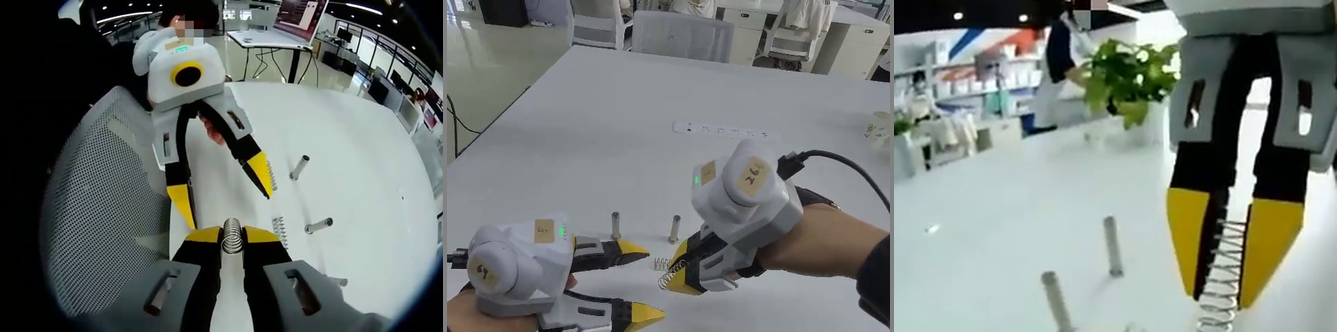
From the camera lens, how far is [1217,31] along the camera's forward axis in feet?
0.461

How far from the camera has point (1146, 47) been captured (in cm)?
84.3

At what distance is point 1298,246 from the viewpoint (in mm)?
280

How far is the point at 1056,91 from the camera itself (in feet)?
5.017

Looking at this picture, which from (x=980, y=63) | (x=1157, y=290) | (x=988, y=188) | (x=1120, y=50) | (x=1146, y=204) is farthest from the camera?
(x=980, y=63)

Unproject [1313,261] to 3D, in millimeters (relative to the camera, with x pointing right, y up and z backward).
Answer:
(193, -95, -250)

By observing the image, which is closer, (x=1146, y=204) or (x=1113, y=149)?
(x=1146, y=204)

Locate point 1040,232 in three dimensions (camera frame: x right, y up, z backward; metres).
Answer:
(-0.104, -0.085, -0.402)

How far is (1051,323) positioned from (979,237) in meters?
0.232

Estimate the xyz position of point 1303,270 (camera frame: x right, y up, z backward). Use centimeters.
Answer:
(17.3, -9.9, -24.0)

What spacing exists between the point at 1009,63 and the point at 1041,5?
115.4cm

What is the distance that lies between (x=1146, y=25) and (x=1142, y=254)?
5.195 m

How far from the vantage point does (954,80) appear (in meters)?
4.055

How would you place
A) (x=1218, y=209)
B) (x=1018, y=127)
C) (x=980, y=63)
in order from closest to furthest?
(x=1218, y=209) → (x=1018, y=127) → (x=980, y=63)

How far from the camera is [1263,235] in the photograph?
0.346 feet

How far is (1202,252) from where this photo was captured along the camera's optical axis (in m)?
0.122

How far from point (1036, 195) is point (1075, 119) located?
1015mm

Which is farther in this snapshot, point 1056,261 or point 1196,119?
point 1056,261

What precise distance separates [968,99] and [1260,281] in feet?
15.624

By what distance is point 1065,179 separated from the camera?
0.638 m

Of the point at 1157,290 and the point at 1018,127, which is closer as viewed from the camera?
the point at 1157,290

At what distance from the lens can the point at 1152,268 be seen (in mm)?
288

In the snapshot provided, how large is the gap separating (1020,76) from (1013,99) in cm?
46.7
